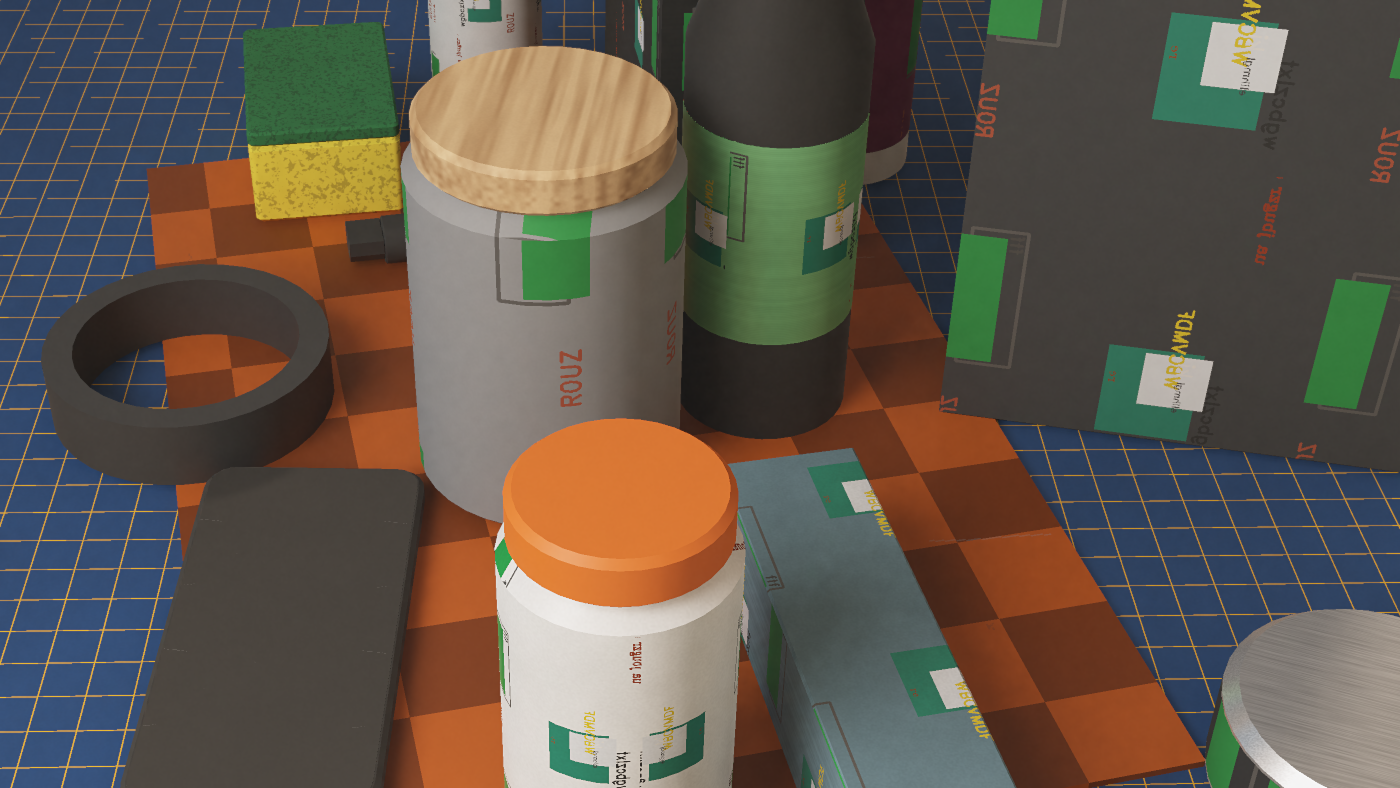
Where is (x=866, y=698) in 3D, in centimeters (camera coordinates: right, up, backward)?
(4.5, -8.2, -54.1)

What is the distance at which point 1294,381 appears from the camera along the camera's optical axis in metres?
0.677

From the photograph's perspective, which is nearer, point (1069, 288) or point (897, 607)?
point (897, 607)

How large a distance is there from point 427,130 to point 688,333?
13.6 cm

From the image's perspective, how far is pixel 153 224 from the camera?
2.602ft

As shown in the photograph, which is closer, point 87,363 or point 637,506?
point 637,506

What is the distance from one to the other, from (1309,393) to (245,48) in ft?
1.448

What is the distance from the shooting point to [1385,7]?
59.4 centimetres

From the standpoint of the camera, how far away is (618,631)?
46.9cm

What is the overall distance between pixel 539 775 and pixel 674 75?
301mm

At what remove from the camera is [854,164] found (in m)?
0.646

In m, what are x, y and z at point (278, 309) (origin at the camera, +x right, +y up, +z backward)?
(-0.149, 0.030, -0.716)

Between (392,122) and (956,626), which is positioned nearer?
(956,626)

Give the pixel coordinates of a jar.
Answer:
(540, 257)

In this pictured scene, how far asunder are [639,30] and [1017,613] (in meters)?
0.275

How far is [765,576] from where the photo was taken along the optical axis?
0.579 meters

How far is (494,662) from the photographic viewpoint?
0.606 m

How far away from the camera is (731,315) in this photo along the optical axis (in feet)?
2.191
